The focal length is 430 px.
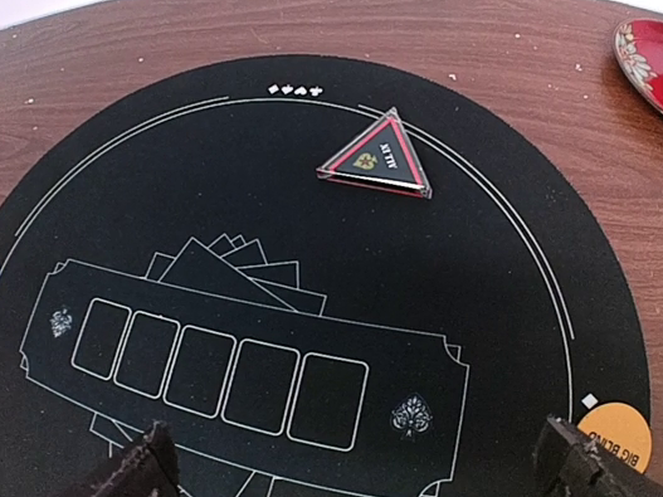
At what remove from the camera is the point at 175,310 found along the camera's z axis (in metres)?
0.233

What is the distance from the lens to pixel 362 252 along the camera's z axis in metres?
0.236

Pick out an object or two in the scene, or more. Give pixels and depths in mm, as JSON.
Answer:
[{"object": "red triangle marker", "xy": [380, 159], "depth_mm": 256}, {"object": "orange disc", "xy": [618, 434], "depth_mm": 169}]

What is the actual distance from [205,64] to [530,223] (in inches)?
11.04

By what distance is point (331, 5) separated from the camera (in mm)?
348

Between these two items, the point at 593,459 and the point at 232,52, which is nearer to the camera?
the point at 593,459

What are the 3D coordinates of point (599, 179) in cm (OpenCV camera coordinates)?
(17.6, -4.4, 24.0)

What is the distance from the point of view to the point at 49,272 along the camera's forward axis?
255 mm

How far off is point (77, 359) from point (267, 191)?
0.525ft

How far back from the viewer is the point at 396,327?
0.215 m

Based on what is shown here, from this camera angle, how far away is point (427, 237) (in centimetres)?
23.5

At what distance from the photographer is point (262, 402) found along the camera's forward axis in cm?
20.6

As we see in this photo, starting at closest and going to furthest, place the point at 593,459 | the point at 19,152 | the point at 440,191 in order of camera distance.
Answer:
the point at 593,459
the point at 440,191
the point at 19,152

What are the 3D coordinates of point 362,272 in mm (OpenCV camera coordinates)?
(17, 13, 231)

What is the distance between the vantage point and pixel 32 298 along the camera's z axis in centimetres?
24.8

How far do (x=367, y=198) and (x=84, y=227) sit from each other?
7.76 inches

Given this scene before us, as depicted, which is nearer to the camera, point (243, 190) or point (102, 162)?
point (243, 190)

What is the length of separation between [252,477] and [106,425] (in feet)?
0.298
